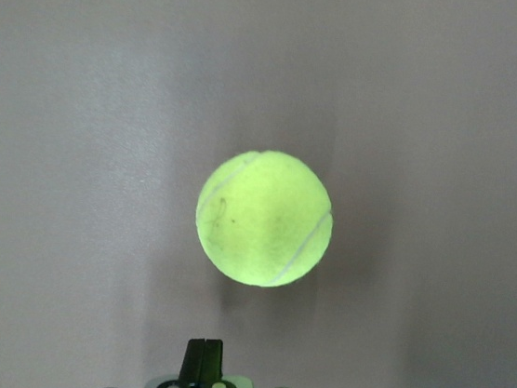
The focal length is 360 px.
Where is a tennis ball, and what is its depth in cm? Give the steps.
Position in the image: (264, 220)
Endpoints: (196, 218), (331, 218)
Size in pixels = 331 − 196 = 135 px
True size ≈ 6.1 cm
Distance from the camera = focal length × true size ÷ size in pixels = 360 × 6.1 ÷ 135 = 16.3 cm
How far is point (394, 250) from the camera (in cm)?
21.1
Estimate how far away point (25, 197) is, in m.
0.198
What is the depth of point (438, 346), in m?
0.217
